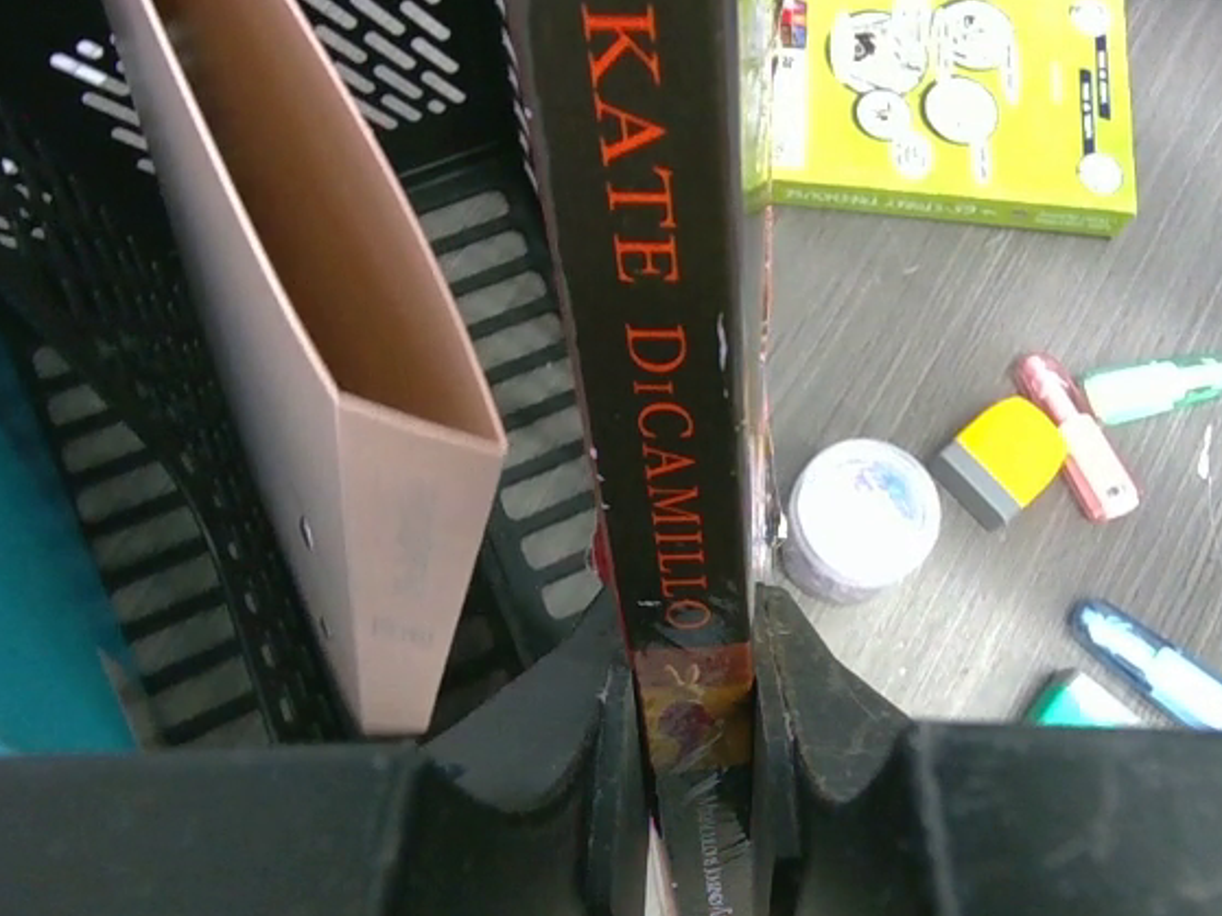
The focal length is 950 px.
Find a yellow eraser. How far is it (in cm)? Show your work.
Location: (1000, 464)
Edge pixels: (961, 501), (1046, 416)
Span in pixels = √((1046 − 961)² + (501 − 416)²) = 120 px
True span ≈ 5.5 cm
Distance from the camera = focal length × true span ÷ span in pixels = 950 × 5.5 ÷ 120 = 43.5 cm
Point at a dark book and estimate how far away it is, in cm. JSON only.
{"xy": [645, 31], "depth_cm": 6.0}
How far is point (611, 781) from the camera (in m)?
0.080
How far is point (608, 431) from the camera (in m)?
0.083
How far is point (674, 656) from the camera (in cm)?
10.3
